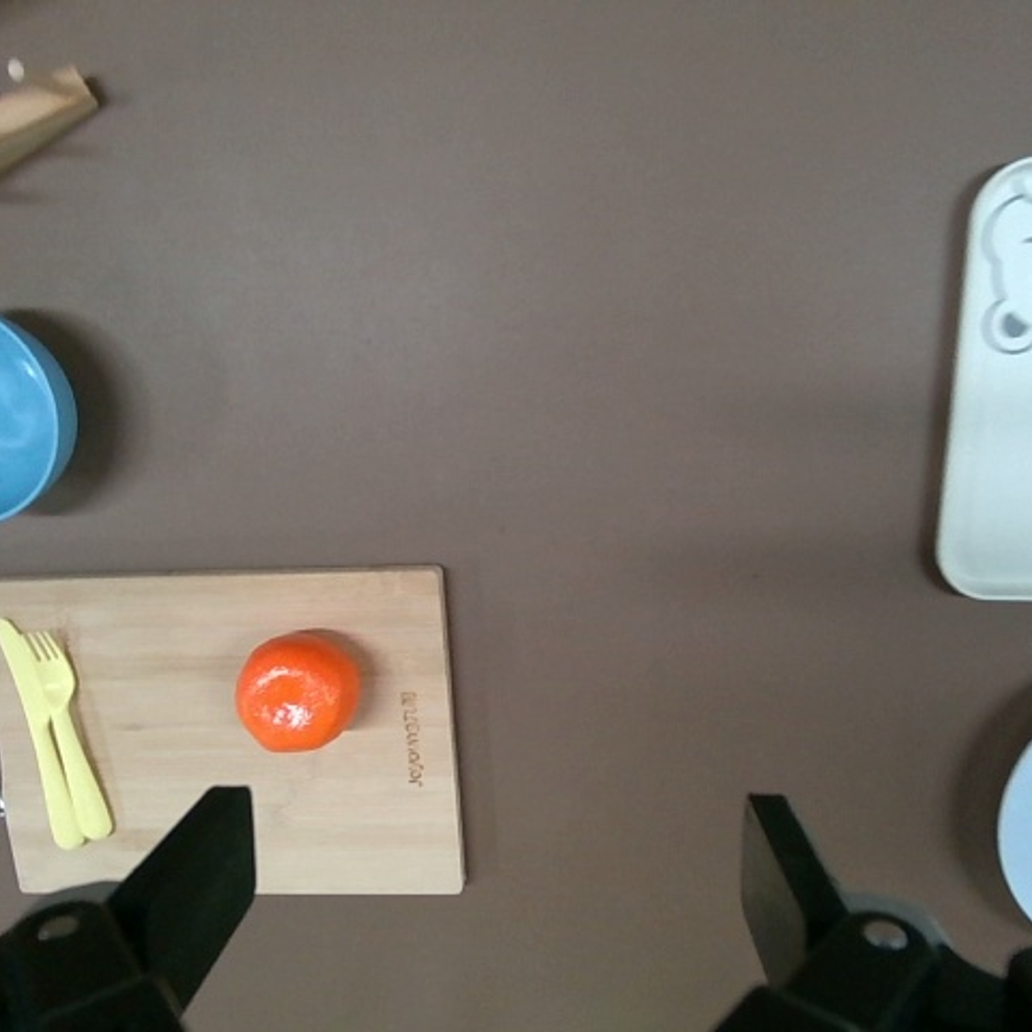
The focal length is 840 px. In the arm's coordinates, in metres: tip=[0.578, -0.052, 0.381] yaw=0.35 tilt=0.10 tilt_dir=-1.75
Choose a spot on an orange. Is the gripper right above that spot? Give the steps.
Orange: pixel (299, 682)
Going straight down, the gripper lands at: (566, 518)
Error right in the picture: about -0.160 m
Error up in the picture: about -0.088 m
Picture right, in the arm's axes = (cos(yaw), sin(yaw)) = (cos(0.35), sin(0.35)) = (0.939, 0.343)
Picture up, in the arm's axes = (-sin(yaw), cos(yaw)) = (-0.343, 0.939)
Move = error right * picture right + error up * picture up = -0.160 * (0.939, 0.343) + (-0.088) * (-0.343, 0.939) = (-0.120, -0.138) m
Goal = tip + move = (0.578, -0.052) + (-0.120, -0.138) = (0.458, -0.190) m
Length of the move = sqrt((-0.120)^2 + (-0.138)^2) = 0.183 m
Lined up (within 0.02 m)? 0.183 >= 0.02, so no
